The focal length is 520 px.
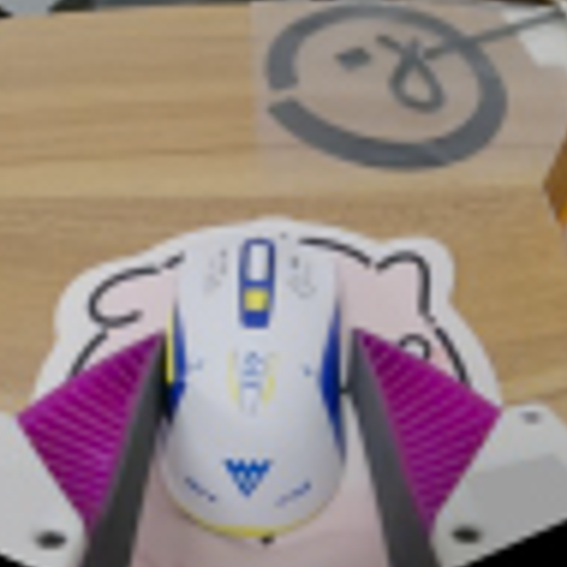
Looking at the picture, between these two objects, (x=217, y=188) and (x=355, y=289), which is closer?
(x=355, y=289)

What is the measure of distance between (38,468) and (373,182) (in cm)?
22.1

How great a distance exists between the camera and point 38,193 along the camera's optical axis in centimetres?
25.9

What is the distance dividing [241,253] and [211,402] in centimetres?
6.3

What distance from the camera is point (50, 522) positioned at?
0.077 m

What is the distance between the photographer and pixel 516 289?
0.775 feet

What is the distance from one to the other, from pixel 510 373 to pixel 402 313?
2.26 inches

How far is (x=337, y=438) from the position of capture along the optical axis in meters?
0.181

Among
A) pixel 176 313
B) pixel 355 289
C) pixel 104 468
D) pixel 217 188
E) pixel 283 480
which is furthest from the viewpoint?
pixel 217 188

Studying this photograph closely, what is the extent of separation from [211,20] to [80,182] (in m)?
0.171

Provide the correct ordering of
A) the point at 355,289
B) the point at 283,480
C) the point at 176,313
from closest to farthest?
the point at 283,480
the point at 176,313
the point at 355,289

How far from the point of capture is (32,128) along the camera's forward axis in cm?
28.4

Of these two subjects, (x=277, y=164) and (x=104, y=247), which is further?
(x=277, y=164)

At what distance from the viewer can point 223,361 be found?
0.174 metres

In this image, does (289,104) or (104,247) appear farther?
(289,104)

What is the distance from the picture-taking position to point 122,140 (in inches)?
11.02

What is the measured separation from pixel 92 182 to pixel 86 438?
0.620ft

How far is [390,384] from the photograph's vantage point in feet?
0.449

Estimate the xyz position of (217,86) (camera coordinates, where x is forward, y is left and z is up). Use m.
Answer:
(0.307, 0.041, 0.121)

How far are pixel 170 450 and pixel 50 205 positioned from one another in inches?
5.99

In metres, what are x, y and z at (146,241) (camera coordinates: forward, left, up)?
(0.247, 0.066, 0.019)

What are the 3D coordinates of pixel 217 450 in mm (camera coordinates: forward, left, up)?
(166, 20, -56)

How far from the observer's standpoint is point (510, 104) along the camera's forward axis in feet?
0.996
